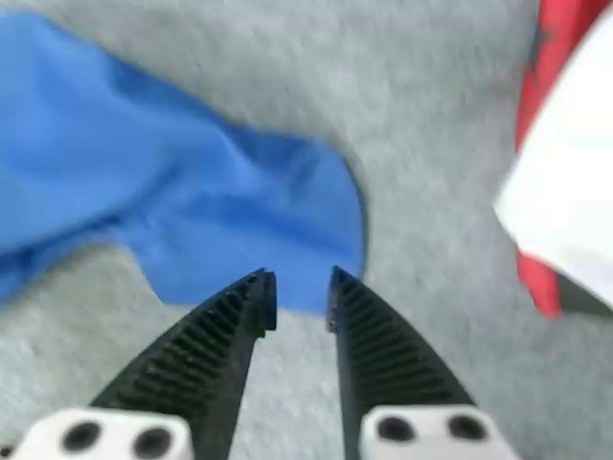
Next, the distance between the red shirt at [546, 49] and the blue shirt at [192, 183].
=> approximately 16.0 cm
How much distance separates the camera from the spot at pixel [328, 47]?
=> approximately 18.7 cm
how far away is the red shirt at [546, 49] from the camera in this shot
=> approximately 16.5 cm
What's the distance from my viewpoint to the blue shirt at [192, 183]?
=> approximately 21.2 cm
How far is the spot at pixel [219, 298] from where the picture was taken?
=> approximately 11.6 cm
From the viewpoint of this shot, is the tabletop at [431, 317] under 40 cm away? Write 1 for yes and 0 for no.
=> 1
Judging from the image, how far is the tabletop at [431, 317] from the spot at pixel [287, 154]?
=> approximately 11.2 cm
